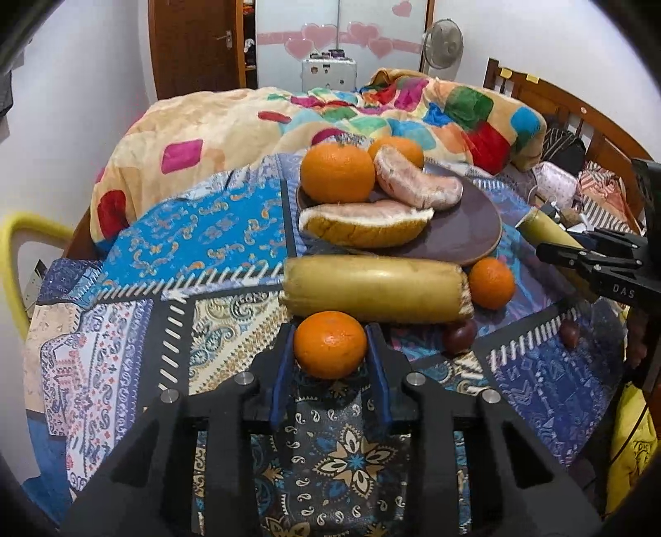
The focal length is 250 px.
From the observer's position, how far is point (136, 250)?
0.649 feet

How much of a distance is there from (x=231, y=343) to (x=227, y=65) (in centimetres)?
261.6

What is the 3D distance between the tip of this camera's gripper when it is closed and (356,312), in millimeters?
18

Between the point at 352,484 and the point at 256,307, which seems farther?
the point at 256,307

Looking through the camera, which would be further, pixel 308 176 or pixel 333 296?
pixel 308 176

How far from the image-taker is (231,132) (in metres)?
0.441

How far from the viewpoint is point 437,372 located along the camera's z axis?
13.0 centimetres

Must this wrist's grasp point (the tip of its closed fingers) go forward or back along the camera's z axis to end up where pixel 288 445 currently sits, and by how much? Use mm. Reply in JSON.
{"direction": "back", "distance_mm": 27}

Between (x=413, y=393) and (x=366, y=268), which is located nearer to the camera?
(x=413, y=393)

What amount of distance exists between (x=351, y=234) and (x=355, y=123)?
48.7 cm

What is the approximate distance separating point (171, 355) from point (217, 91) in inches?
103.33

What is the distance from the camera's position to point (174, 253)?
0.640 ft

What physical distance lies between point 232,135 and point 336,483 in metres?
0.545

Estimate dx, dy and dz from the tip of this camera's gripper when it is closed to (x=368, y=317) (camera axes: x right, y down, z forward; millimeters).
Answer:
(21, -6, 7)

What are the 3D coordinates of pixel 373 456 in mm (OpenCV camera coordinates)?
(21, 94, 99)

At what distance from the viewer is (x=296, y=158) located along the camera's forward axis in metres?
0.402

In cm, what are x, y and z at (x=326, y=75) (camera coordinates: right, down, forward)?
(-3.3, -123.1, 130.2)

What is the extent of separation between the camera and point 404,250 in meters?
0.183

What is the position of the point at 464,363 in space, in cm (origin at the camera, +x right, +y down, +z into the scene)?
(8.2, 5.9, 13.2)

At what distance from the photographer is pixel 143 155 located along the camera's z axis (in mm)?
420

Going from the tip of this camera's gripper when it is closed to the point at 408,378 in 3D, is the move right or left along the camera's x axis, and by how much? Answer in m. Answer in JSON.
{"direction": "right", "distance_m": 0.025}

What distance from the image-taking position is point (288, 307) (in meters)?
0.144

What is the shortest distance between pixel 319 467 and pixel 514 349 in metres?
0.143

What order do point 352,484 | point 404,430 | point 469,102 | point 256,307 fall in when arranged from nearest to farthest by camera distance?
1. point 404,430
2. point 352,484
3. point 256,307
4. point 469,102

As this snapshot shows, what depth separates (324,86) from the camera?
53.45 inches

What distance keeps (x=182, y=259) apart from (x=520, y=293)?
0.943 ft

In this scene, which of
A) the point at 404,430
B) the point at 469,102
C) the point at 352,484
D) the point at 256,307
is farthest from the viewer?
the point at 469,102
